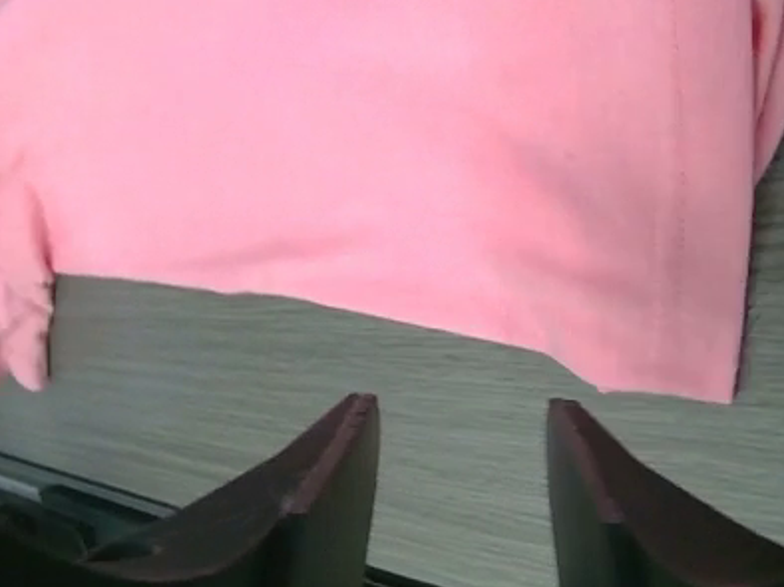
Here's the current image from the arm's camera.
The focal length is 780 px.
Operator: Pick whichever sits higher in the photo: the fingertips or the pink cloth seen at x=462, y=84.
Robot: the pink cloth seen at x=462, y=84
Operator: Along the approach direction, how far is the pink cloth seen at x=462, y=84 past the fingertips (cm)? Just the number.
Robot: 11
